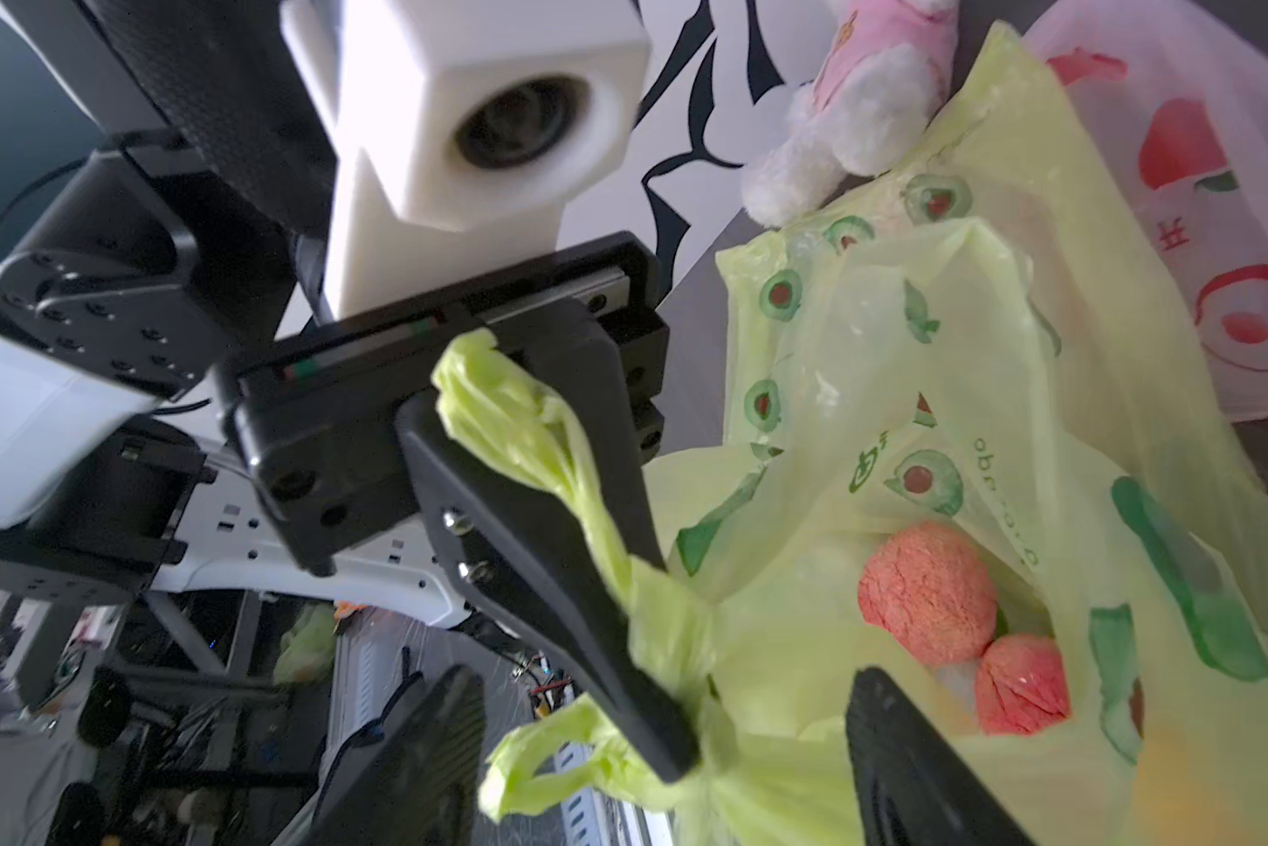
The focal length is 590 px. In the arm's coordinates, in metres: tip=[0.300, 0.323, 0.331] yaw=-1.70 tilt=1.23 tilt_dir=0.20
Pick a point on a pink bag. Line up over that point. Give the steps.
Pink bag: at (1256, 182)
Going straight down, the gripper lands at: (790, 718)
Error right in the image ≈ 0.154 m
Error up in the image ≈ 0.216 m
Image right, in the arm's axes = (cos(yaw), sin(yaw)) = (cos(-1.70), sin(-1.70)) = (-0.129, -0.992)
Image up, in the arm's axes = (-sin(yaw), cos(yaw)) = (0.992, -0.129)
Move = error right * image right + error up * image up = 0.154 * (-0.129, -0.992) + 0.216 * (0.992, -0.129) = (0.194, -0.181) m
Target = tip + move = (0.300, 0.323) + (0.194, -0.181) = (0.494, 0.142) m
Length of the move = sqrt(0.194^2 + (-0.181)^2) = 0.265 m
Lined up before moving (within 0.02 m)? 0.265 >= 0.02, so no
